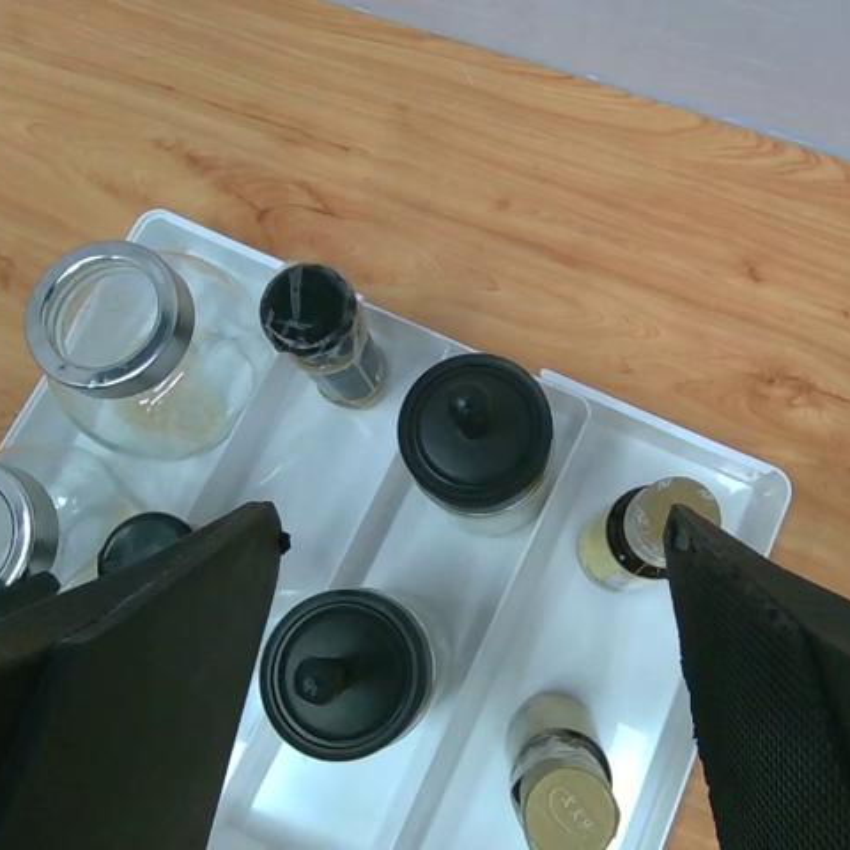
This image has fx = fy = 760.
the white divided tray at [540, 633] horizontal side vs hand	right
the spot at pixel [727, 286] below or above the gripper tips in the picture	above
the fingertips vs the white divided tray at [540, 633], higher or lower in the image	higher
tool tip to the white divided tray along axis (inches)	3.4
